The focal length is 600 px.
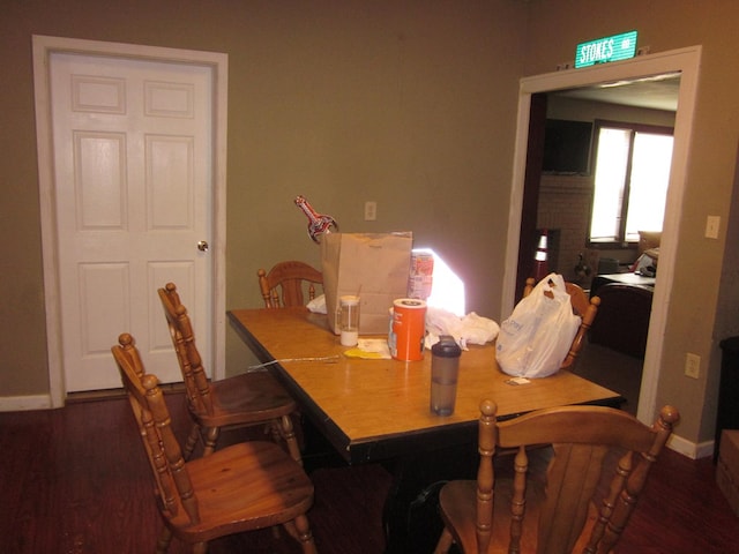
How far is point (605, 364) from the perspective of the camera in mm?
4543

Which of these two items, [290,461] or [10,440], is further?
[10,440]

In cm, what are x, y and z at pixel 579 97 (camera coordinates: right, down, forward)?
(243, -208, 695)

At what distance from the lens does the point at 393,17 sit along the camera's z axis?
3.69 meters

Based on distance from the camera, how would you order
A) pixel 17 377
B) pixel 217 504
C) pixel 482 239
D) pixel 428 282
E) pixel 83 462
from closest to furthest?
pixel 217 504 → pixel 428 282 → pixel 83 462 → pixel 17 377 → pixel 482 239

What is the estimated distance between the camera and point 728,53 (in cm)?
278

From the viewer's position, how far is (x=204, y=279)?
360 cm

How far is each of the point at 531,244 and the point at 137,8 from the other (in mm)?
2938

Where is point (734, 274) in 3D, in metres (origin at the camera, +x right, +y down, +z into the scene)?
(1.77, -0.01, 2.90)

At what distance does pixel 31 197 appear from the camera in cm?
310

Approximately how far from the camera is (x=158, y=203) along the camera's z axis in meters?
3.43

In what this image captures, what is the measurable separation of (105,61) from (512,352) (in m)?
2.70

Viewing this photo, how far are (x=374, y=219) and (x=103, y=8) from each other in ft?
6.21

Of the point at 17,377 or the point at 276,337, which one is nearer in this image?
the point at 276,337

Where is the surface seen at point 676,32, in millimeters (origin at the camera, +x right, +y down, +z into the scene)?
(1552, -1236, 3033)

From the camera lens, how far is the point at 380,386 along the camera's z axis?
1655 mm

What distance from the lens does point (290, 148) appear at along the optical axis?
356cm

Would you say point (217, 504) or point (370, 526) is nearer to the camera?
point (217, 504)

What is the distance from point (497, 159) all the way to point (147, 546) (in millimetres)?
3188

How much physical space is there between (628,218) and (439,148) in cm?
483

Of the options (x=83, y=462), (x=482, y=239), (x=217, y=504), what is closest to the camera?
(x=217, y=504)

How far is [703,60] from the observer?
2889 millimetres

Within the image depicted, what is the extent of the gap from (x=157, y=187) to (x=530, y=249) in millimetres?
2583
